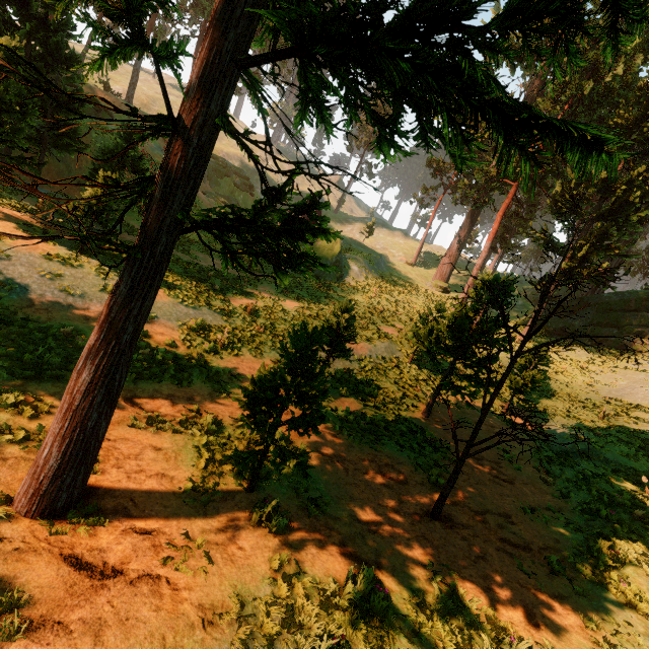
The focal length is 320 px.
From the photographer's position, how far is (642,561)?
25.3ft

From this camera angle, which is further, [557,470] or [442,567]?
[557,470]

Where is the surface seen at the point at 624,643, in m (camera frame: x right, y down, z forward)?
(5.33, 5.67, 5.77)

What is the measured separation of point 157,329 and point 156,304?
5.02 ft

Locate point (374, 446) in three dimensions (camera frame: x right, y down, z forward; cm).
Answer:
(151, 367, 976)

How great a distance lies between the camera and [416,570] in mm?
6043

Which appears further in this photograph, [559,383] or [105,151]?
[559,383]

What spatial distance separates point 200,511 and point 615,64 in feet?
129

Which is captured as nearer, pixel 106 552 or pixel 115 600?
pixel 115 600

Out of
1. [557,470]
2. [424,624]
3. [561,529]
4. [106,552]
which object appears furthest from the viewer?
[557,470]

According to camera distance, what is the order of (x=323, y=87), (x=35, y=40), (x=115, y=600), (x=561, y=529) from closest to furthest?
(x=115, y=600), (x=323, y=87), (x=561, y=529), (x=35, y=40)

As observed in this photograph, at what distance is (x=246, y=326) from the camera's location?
15609 millimetres

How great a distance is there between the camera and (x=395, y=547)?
6457 mm

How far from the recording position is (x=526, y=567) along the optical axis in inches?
276

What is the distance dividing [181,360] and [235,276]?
13068mm

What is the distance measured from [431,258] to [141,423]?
180 ft

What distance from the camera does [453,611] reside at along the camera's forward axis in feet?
17.6

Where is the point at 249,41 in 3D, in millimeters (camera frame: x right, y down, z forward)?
(-918, -3490, 3996)

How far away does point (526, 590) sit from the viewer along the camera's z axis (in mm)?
6398

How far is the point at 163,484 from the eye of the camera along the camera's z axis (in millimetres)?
5988

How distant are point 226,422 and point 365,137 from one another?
201 feet

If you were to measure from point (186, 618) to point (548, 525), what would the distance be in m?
9.20

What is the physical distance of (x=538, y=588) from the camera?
257 inches
